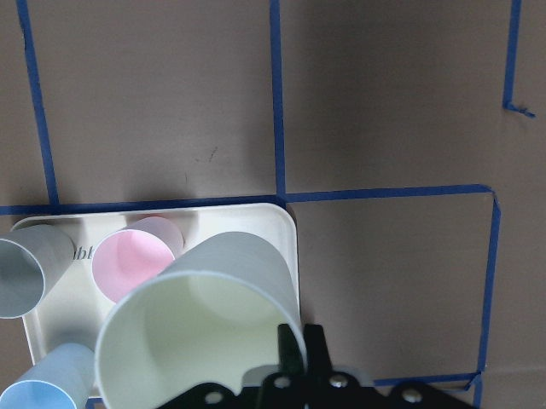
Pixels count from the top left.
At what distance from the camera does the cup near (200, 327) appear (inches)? 8.4 in
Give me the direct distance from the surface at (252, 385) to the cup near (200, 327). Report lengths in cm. 9.7 cm
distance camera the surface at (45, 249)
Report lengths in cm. 37.3 cm
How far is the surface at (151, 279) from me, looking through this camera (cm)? 15.2 cm
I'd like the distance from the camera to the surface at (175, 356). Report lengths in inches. 7.5 in
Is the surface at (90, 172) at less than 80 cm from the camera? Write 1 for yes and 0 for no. 1
